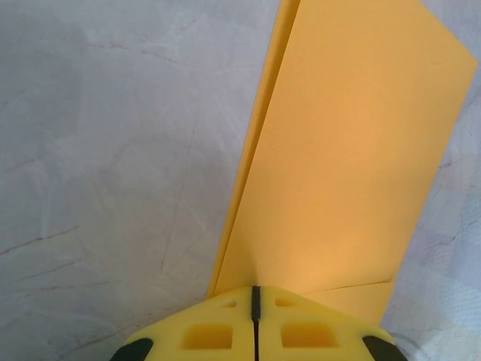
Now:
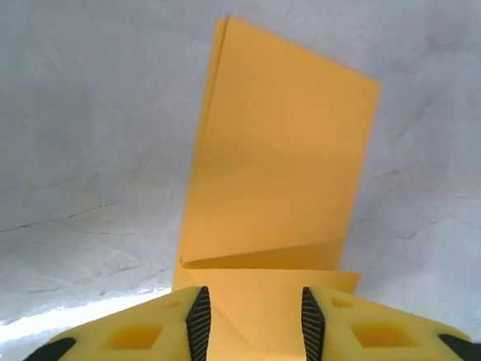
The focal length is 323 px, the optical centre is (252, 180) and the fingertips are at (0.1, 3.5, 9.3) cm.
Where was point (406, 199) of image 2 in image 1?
[453, 198]
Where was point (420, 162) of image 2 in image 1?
[472, 152]
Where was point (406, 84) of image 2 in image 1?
[478, 50]
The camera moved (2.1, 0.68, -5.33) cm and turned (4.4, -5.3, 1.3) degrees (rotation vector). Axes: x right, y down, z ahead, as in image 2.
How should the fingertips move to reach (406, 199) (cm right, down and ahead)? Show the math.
Match in image 1: (453, 198)
Lens distortion: small
Corrected for the turn = (453, 198) rotated by (-4.4, 5.3, -1.3) degrees = (499, 220)
Shift in x = 499 − 406 = 93 px
Pixels from centre = 499 − 252 = 247 px
Depth = (focal length × move right − pixels from centre × move ahead) ÷ shift = (323 × 2.1 − 247 × (-5.33)) ÷ 93 = (678.3 − (-1316.51)) ÷ 93 = 1994.81 ÷ 93 = 21.4 cm
Right of the camera = (x − centre x) × depth ÷ focal length = (406 − 252) × 21.4 ÷ 323 = 10.2 cm
Down from the camera = (y − centre y) × depth ÷ focal length = (199 − 180) × 21.4 ÷ 323 = 1.3 cm
Offset = (right, down, depth) − fingertips = (10.2, 1.3, 21.4) − (0.1, 3.5, 9.3) = (10.1, -2.2, 12.1) cm
Is that point where the fingertips would close? no
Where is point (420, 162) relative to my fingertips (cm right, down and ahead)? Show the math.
Match in image 1: (472, 152)
Lens distortion: small
Corrected for the turn = (472, 152) rotated by (-4.4, 5.3, -1.3) degrees = (517, 170)
Shift in x = 517 − 420 = 97 px
Pixels from centre = 517 − 252 = 265 px
Depth = (focal length × move right − pixels from centre × move ahead) ÷ shift = (323 × 2.1 − 265 × (-5.33)) ÷ 97 = (678.3 − (-1412.45)) ÷ 97 = 2090.75 ÷ 97 = 21.6 cm
Right of the camera ≈ 11.4 cm
Down from the camera ≈ -1.3 cm
Offset = (right, down, depth) − fingertips = (11.4, -1.3, 21.6) − (0.1, 3.5, 9.3) = (11.3, -4.8, 12.3) cm
Is that point where the fingertips would close? no
